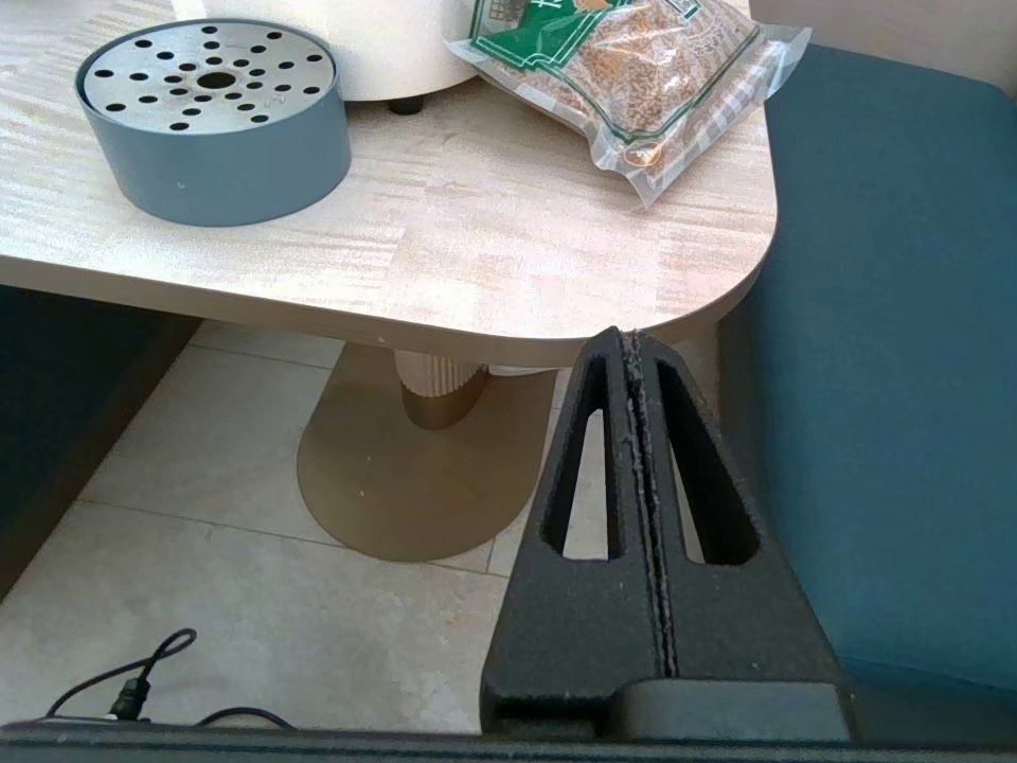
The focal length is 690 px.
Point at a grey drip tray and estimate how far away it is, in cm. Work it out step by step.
Pixel: (213, 119)
Opposite edges: (97, 140), (343, 103)
Apparent size = sqrt((343 - 97)**2 + (140 - 103)**2) = 249 px
True size ~ 11.0 cm
Distance from the camera = focal length * true size / apparent size = 690 * 11.0 / 249 = 30.5 cm
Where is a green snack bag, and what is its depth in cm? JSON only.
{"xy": [624, 64], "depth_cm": 36.3}
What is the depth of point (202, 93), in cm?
32.2
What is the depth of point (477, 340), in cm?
30.4
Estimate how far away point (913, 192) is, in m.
0.918
